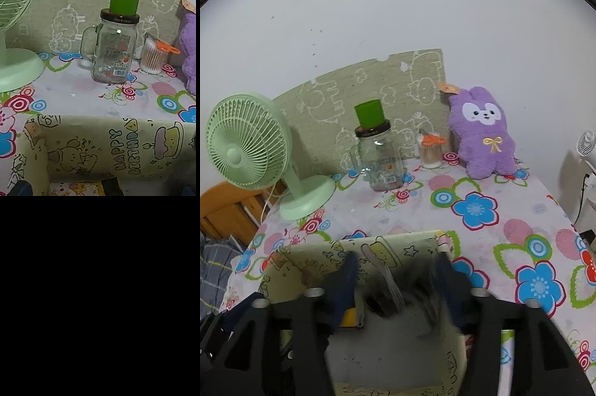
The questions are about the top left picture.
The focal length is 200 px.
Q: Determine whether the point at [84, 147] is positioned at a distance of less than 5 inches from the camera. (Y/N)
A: N
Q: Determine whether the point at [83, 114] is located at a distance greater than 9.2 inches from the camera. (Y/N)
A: Y
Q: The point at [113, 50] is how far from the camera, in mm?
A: 365 millimetres
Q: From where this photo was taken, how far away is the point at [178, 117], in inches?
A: 13.7 inches
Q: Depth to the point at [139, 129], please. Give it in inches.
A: 6.9 inches
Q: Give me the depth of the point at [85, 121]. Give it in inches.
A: 6.6 inches
